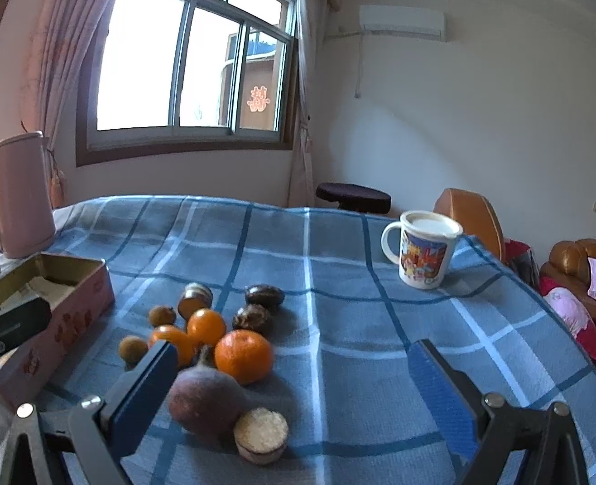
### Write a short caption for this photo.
Assorted fruit and a printed mug sit on a cloth-covered table near a bright window.

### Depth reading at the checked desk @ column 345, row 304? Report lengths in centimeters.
Around 32.9 centimetres.

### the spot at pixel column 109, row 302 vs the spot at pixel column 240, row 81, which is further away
The spot at pixel column 240, row 81.

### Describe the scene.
A table covered with a blue cloth holds a group of fruits and other small items, with a printed white mug to the right and an open box to the left. Dark gripper jaws with blue pads reach in from the bottom of the view. Behind the table are a window with curtains, a wall-mounted air conditioner and some brown leather-look seating.

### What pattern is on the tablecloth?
A plaid check with light and dark lines

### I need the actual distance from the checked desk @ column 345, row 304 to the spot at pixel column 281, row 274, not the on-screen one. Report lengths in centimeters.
Around 10.2 centimetres.

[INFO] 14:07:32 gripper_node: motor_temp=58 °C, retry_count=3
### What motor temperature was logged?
The logged motor temperature was 58 °C.

